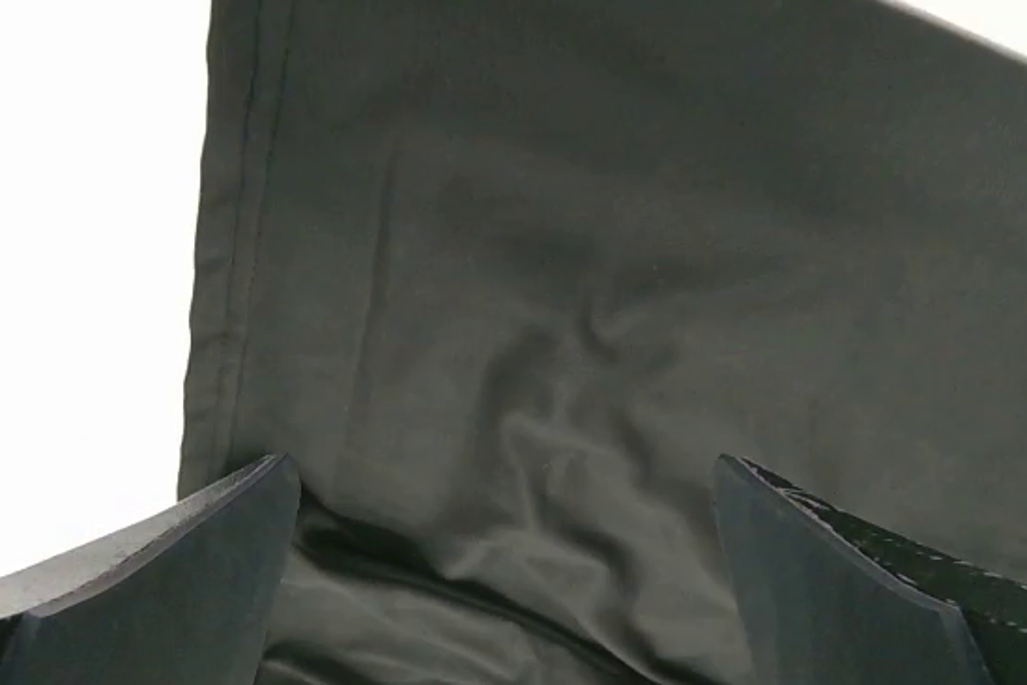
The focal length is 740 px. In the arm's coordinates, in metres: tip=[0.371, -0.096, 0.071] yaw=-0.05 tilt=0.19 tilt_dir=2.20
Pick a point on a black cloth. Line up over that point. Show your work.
Black cloth: at (586, 210)
Going straight down, the gripper lands at: (521, 317)
Error right in the image ≈ 0.014 m
Error up in the image ≈ 0.031 m
Image right, in the arm's axes = (cos(yaw), sin(yaw)) = (cos(-0.05), sin(-0.05)) = (0.999, -0.050)
Image up, in the arm's axes = (-sin(yaw), cos(yaw)) = (0.050, 0.999)
Move = error right × image right + error up × image up = 0.014 × (0.999, -0.050) + 0.031 × (0.050, 0.999) = (0.016, 0.030) m
Goal = tip + move = (0.371, -0.096) + (0.016, 0.030) = (0.387, -0.066) m
Length of the move = √(0.016² + 0.030²) = 0.034 m
Lined up already (within 0.02 m)? 0.034 ≥ 0.02, so no
